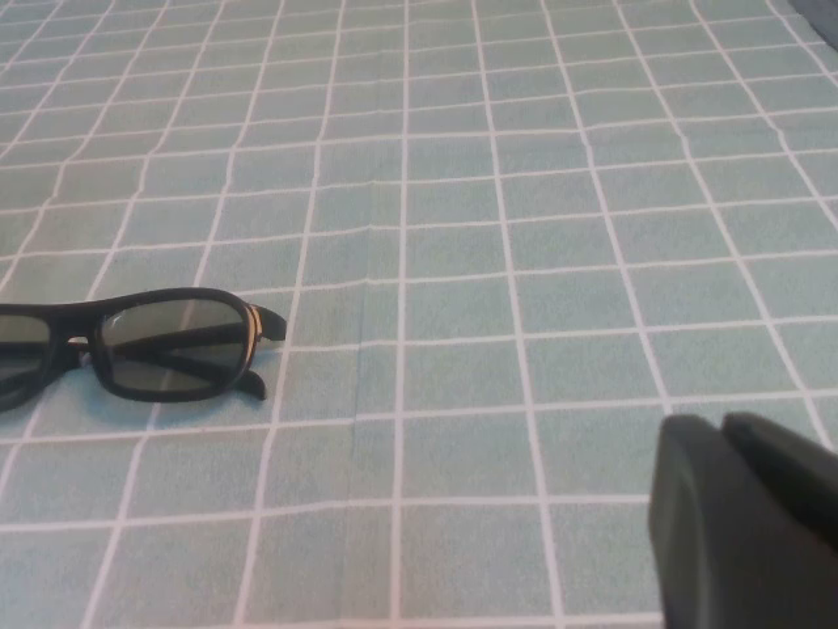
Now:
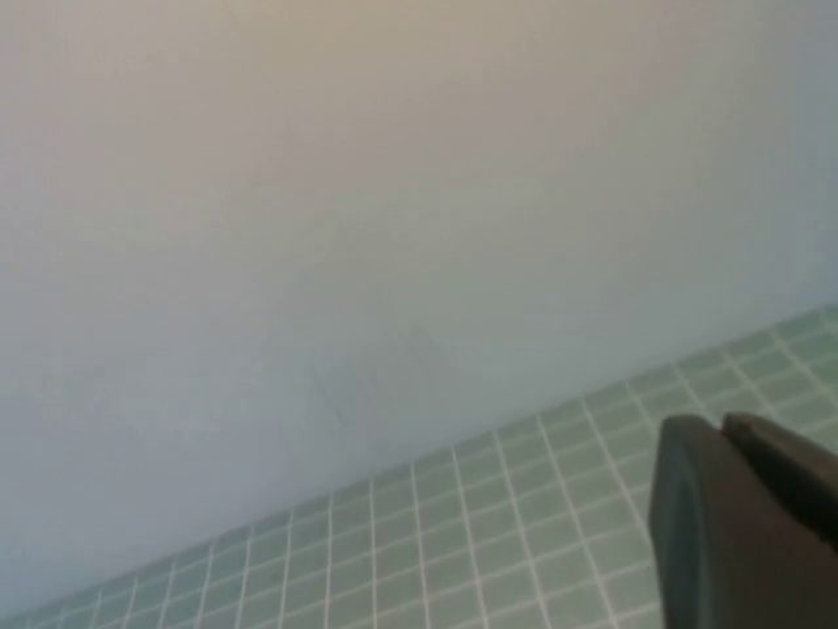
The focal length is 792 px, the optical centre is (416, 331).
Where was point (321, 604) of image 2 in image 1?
[107, 30]
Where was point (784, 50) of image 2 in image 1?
out of view
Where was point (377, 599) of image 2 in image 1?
[174, 32]
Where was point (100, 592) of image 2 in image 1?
out of view
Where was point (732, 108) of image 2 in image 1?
out of view
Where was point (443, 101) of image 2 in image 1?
out of view
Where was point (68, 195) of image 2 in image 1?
out of view
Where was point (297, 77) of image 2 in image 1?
out of view
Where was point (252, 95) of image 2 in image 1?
out of view
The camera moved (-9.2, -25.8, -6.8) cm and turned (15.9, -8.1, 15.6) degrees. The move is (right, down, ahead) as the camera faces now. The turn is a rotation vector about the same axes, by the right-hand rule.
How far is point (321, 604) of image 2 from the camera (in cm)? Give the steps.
In image 1: (107, 30)
Lens distortion: small
Corrected for the turn = (107, 30) rotated by (-15.9, 8.1, -15.6) degrees = (207, 338)
Shift in y = 338 - 604 = -266 px
Pixels from centre = 338 - 331 = 7 px
Depth = (focal length · move down - pixels from centre · move ahead) / shift = (792 · (-25.8) - 7 · (-6.8)) / (-266) = (-20433.6 - (-47.6)) / (-266) = -20386 / (-266) = 76.6 cm
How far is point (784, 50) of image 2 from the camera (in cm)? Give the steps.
In image 1: out of view, so can't triangulate
Depth by eye ≈ 70.0 cm
